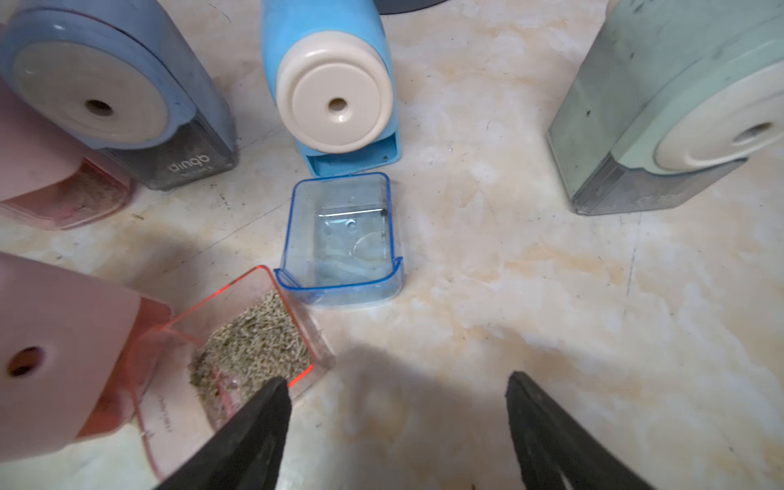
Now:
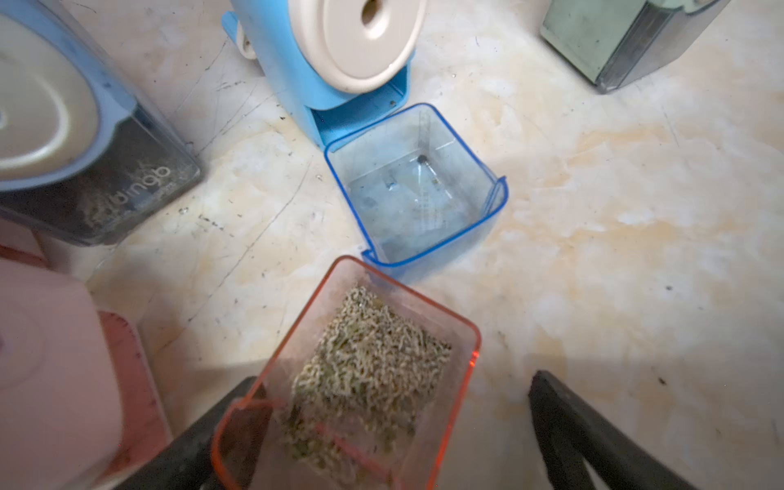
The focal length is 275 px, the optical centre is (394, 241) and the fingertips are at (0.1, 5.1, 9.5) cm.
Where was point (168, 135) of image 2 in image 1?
[214, 136]
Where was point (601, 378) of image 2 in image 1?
[422, 454]
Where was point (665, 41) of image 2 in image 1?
[654, 189]
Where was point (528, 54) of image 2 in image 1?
[528, 152]
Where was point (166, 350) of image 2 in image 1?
[162, 275]
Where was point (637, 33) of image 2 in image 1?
[601, 175]
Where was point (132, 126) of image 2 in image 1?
[189, 128]
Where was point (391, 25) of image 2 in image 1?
[354, 117]
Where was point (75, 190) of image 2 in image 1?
[155, 153]
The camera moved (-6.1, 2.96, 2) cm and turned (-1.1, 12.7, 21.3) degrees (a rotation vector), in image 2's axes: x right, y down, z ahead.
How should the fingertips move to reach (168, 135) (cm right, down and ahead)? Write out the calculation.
In image 1: (214, 136)
Lens distortion: small
With the camera's turn undone = (214, 136) rotated by (1.1, -12.7, -21.3) degrees = (74, 208)
Parallax in x = 74 − 168 = -94 px
Pixels from centre = 74 − 394 = -320 px
Depth = (focal length × move right − pixels from centre × move ahead) / parallax = (275 × (-6.1) − (-320) × 2) / (-94) = (-1677.5 − (-640)) / (-94) = -1037.5 / (-94) = 11.0 cm
Right of the camera ≈ -9.1 cm
Down from the camera ≈ -4.0 cm
Offset = (right, down, depth) − fingertips = (-9.1, -4.0, 11.0) − (0.1, 5.1, 9.5) = (-9.2, -9.1, 1.5) cm
Between the fingers? no
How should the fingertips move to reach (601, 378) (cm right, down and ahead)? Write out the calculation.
In image 1: (422, 454)
Lens distortion: small
With the camera's turn undone = (422, 454) rotated by (1.1, -12.7, -21.3) degrees = (434, 427)
Parallax in x = 434 − 601 = -167 px
Pixels from centre = 434 − 394 = 40 px
Depth = (focal length × move right − pixels from centre × move ahead) / parallax = (275 × (-6.1) − 40 × 2) / (-167) = (-1677.5 − 80) / (-167) = -1757.5 / (-167) = 10.5 cm
Right of the camera ≈ 7.9 cm
Down from the camera ≈ 4.9 cm
Offset = (right, down, depth) − fingertips = (7.9, 4.9, 10.5) − (0.1, 5.1, 9.5) = (7.8, -0.2, 1.0) cm
Between the fingers? no
